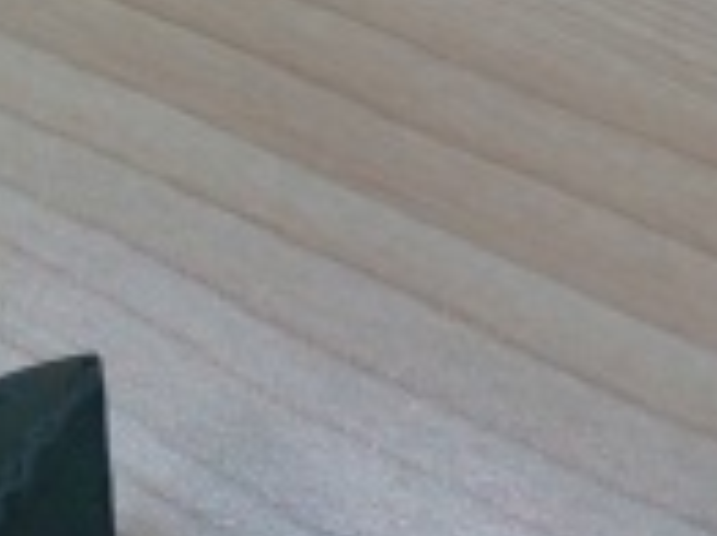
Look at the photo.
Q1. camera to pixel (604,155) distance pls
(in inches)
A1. about 5.3 inches

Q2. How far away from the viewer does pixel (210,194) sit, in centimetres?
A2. about 13.3 centimetres

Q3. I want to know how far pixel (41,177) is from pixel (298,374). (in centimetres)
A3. about 3.9 centimetres

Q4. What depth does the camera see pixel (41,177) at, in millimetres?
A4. about 135 millimetres

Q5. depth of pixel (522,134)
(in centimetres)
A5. about 13.6 centimetres

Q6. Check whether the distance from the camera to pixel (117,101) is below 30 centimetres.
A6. yep

